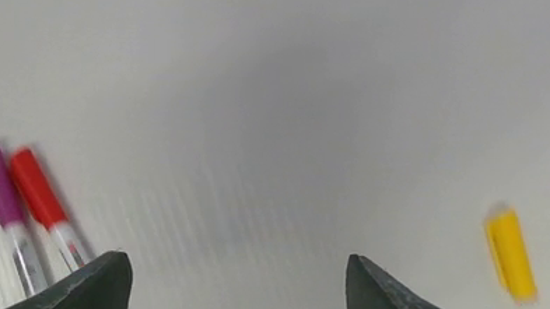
A stop to keep the purple pen near (0, 193) from being dragged toward the gripper should go on which side of the purple pen near (0, 193), left or right, in the camera's view?
=> Right.
If the photo is revealed on screen with a downward wipe, which of the red-capped pen near (28, 176) or the yellow cap near (504, 228) shows up first?
=> The red-capped pen.
